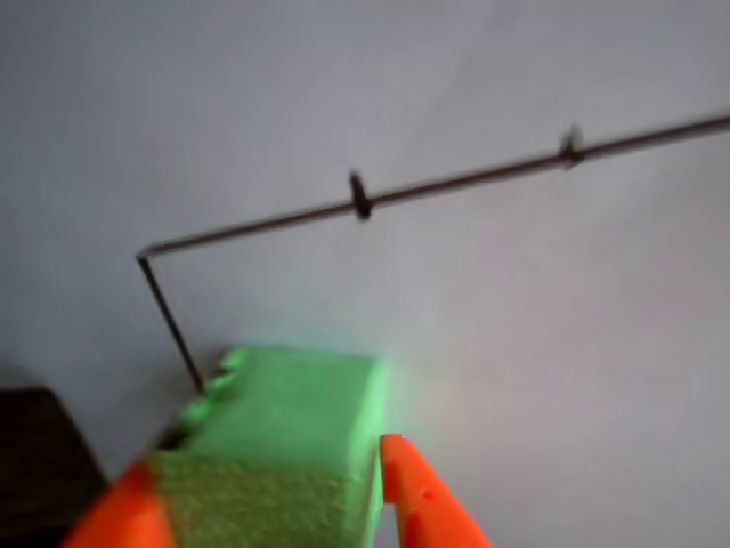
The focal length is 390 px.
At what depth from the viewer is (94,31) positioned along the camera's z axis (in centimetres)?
9.6

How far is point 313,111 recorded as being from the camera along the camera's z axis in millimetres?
97

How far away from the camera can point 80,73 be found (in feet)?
0.329

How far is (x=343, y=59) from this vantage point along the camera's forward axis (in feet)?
0.302

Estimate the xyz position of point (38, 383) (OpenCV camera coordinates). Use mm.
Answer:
(-113, 36, 137)

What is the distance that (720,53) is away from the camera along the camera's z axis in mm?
82

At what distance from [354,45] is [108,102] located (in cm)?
6.5

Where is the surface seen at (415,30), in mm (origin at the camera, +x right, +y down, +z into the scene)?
(12, -55, 88)

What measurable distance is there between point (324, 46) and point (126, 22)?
49 mm

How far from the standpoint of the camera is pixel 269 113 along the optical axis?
0.098 metres

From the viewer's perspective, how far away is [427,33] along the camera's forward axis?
3.47 inches

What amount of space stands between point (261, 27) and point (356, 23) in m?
0.022

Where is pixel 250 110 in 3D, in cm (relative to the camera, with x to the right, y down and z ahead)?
(-2.8, -4.2, 9.8)

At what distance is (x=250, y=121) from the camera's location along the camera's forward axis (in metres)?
0.099

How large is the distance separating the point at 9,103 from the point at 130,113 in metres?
0.036

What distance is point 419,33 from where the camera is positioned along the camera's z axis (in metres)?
0.088
